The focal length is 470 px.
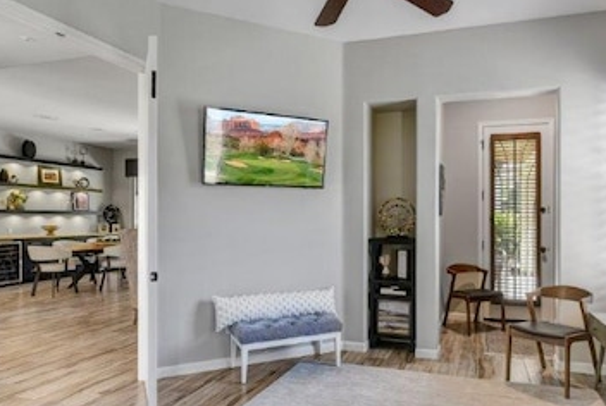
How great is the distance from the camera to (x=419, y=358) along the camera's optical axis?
4.16 metres

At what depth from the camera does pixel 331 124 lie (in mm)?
4527

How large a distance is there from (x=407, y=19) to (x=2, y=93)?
574 centimetres

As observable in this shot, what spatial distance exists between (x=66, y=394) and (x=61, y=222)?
7.79m

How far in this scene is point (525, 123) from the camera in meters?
5.43

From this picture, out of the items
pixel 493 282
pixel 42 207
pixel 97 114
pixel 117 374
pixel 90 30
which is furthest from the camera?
pixel 42 207

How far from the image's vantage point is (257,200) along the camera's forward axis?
424cm

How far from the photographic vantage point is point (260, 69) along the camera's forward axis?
4276mm

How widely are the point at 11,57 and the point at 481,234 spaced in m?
5.40

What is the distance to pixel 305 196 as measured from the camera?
4.40m

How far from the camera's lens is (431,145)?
4.28m

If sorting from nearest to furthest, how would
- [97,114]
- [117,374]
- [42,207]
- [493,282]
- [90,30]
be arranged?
[90,30]
[117,374]
[493,282]
[97,114]
[42,207]

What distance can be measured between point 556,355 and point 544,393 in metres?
0.78

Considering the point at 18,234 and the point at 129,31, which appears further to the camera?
the point at 18,234

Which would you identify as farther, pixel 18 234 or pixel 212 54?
pixel 18 234

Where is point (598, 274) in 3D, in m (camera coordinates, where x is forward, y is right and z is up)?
(3.62, 2.41, -0.58)

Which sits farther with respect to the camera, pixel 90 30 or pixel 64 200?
pixel 64 200

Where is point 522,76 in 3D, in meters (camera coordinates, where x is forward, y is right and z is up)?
(3.92, 1.88, 1.07)

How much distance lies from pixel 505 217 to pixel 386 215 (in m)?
1.89

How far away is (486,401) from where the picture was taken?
123 inches

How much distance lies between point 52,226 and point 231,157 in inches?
295

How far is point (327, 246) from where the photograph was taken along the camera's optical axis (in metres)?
4.47

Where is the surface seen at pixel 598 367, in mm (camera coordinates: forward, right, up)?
(3296, 2221, -1234)
